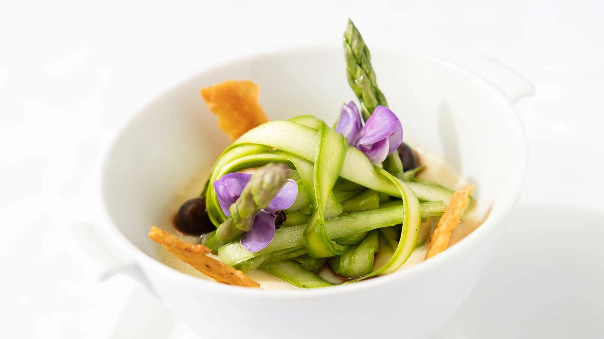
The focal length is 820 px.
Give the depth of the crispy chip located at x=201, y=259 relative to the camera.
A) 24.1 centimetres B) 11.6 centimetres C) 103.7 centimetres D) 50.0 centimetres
A)
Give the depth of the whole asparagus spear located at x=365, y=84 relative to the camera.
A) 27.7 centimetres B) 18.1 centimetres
A)
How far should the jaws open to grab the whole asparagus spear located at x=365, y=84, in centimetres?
0.9 centimetres.
